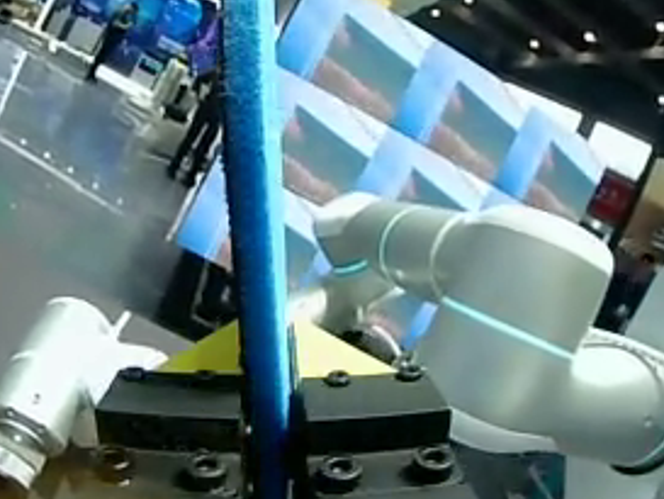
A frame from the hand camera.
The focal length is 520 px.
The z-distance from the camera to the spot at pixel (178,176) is 206.2 in.
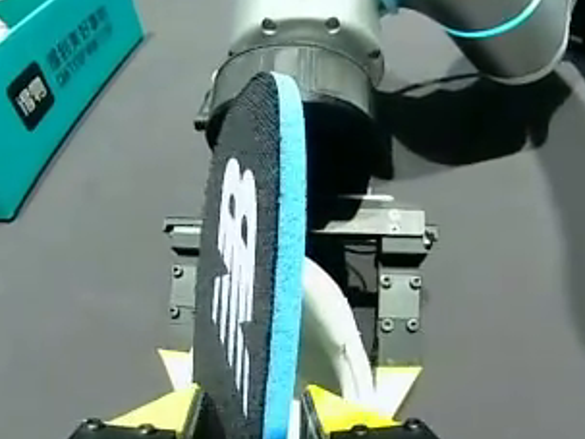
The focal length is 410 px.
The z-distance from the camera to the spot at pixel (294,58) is 7.4 in.
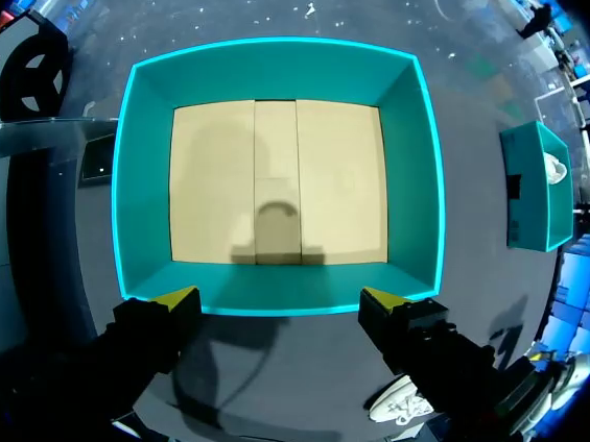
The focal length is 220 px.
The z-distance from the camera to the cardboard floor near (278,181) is 12.9 in.
